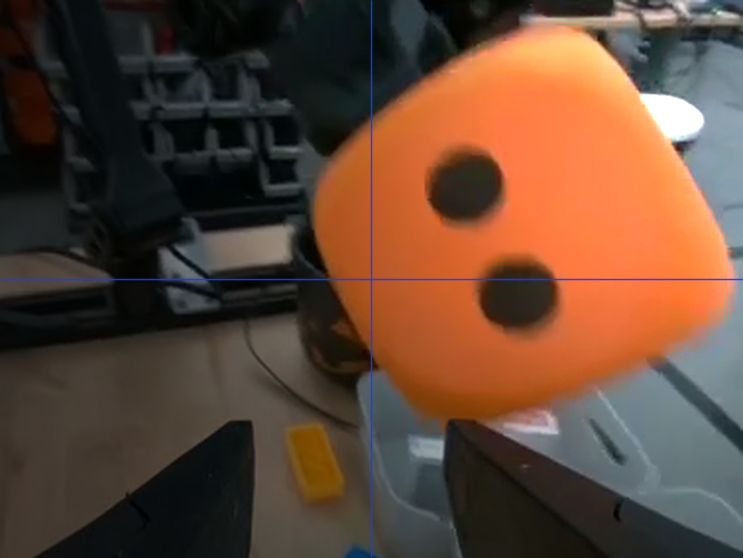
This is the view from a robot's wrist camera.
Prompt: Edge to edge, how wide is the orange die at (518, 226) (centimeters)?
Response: 7.9

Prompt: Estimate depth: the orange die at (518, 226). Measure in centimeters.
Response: 14.2

